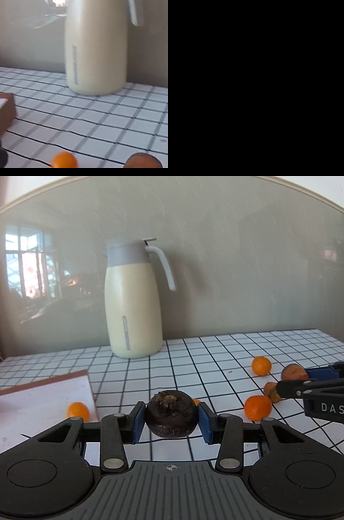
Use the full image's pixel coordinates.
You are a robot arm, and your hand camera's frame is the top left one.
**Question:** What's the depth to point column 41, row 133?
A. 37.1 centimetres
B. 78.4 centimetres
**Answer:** A. 37.1 centimetres

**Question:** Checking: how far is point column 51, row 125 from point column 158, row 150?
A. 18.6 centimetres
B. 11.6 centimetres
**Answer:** A. 18.6 centimetres

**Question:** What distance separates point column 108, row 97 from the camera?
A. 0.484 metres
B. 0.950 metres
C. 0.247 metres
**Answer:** A. 0.484 metres

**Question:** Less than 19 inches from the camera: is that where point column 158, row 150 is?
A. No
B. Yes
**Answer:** B. Yes

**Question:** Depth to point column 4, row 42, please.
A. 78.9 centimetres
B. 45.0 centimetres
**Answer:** A. 78.9 centimetres

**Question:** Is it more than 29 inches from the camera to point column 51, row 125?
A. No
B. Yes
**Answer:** A. No

